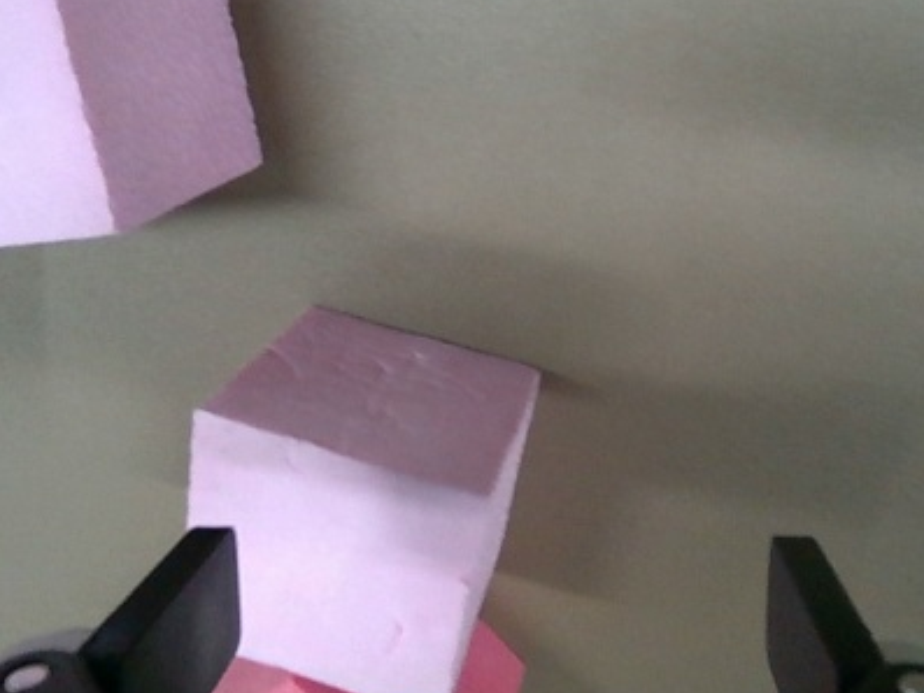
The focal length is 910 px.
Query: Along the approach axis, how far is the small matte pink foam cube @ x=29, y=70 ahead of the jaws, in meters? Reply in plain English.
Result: The forward distance from the fingertips along the gripper's axis to the small matte pink foam cube @ x=29, y=70 is 0.006 m.
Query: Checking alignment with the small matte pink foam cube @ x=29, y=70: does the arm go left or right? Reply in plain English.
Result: The small matte pink foam cube @ x=29, y=70 is positioned to the gripper's left.
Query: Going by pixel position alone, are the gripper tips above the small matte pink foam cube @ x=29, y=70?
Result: No.
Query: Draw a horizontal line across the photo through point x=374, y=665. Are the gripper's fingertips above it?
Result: Yes.
